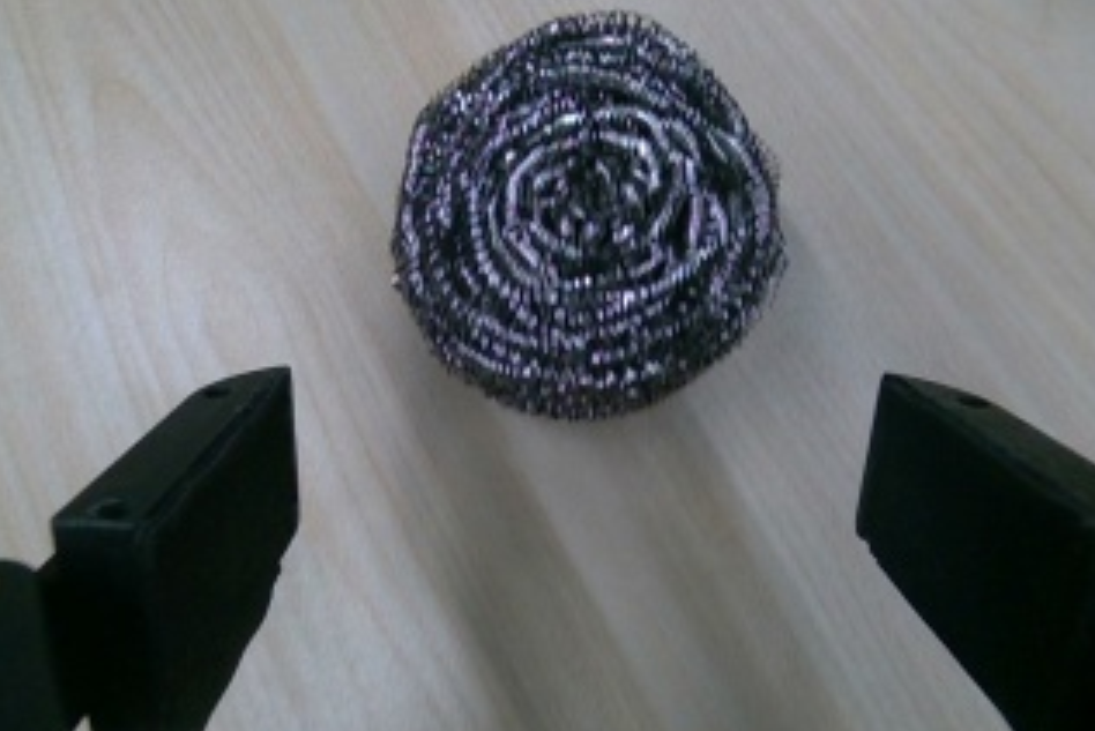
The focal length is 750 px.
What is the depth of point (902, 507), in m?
0.086
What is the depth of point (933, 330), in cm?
13.7
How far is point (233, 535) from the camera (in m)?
0.077
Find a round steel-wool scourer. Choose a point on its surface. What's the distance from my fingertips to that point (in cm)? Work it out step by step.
Where the fingertips would meet: pixel (563, 411), depth: about 11.2 cm
Round steel-wool scourer: pixel (590, 247), depth: about 10.5 cm
Forward = object depth - fingertip depth = 10.5 - 11.2 = -0.7 cm
Right of the fingertips: about 0.3 cm
Down from the fingertips: about -2.3 cm
Distance = sqrt(forward^2 + right^2 + down^2) = sqrt((-0.7)^2 + 0.3^2 + (-2.3)^2) = 2.4 cm
